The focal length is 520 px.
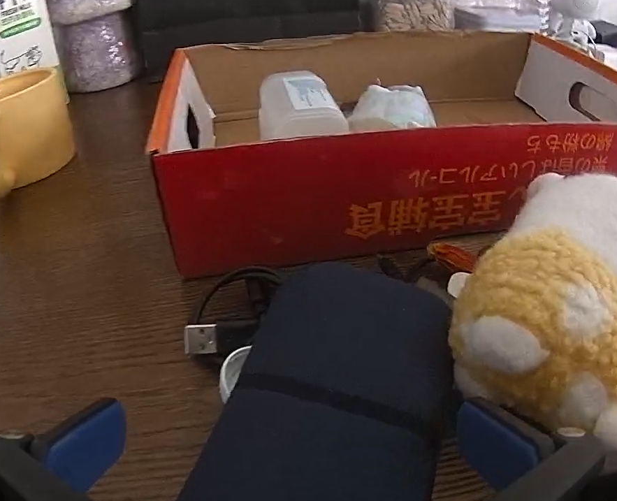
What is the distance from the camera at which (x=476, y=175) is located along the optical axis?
24.9 centimetres

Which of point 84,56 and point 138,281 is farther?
point 84,56

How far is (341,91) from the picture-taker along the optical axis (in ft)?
1.46

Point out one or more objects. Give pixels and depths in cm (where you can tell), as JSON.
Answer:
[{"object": "navy pouch", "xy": [331, 409], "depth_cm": 15.2}, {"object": "USB cable", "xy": [219, 332]}, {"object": "yellow mug", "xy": [17, 133], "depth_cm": 34.6}, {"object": "pale packet", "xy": [394, 108], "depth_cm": 30.0}, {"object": "clear bottle", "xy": [300, 105]}, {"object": "red cardboard box", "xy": [366, 199], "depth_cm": 24.7}]

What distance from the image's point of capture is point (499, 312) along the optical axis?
0.495ft

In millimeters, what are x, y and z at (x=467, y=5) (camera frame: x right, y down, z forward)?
(213, -329, 623)

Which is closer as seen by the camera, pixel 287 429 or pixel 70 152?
pixel 287 429

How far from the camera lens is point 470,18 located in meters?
0.59

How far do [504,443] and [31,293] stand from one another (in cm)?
25.2

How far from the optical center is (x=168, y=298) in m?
0.25

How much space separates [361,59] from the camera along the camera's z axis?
1.411ft

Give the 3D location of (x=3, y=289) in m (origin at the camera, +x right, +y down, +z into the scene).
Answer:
(-0.176, 0.021, 0.265)

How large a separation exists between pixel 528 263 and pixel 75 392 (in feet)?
0.61

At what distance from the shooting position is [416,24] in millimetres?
581

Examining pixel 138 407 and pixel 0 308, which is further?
pixel 0 308

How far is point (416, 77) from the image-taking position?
0.45m

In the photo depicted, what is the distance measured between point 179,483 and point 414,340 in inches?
3.83

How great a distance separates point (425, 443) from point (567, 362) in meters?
0.05
